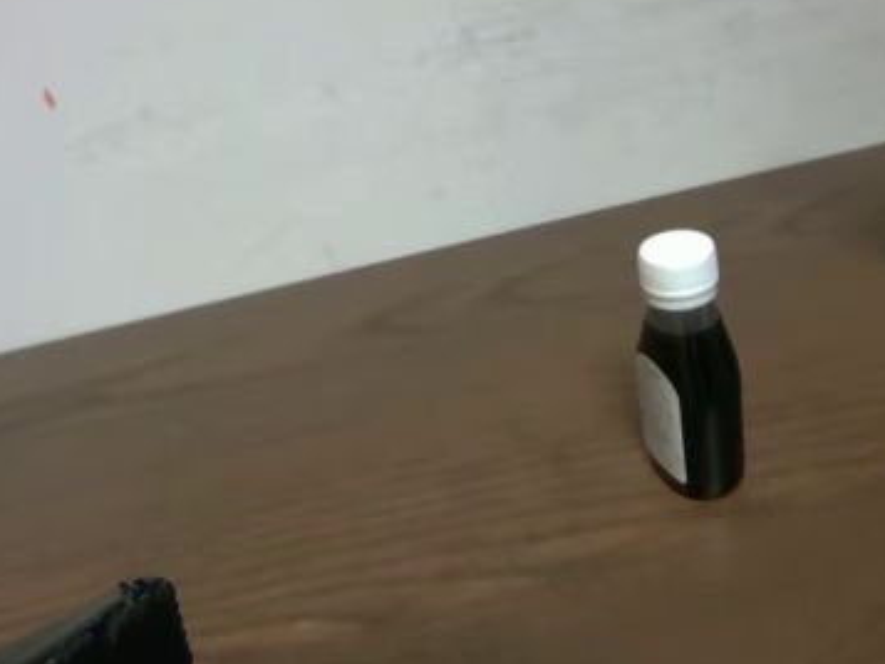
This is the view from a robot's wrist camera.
### Where is the bottle left-right relative to the gripper fingers, and how far? [cm] Roughly is fine.
right 5 cm

### What distance along the pointing axis separates the jaws from the bottle? [cm] Roughly is fine.
20 cm

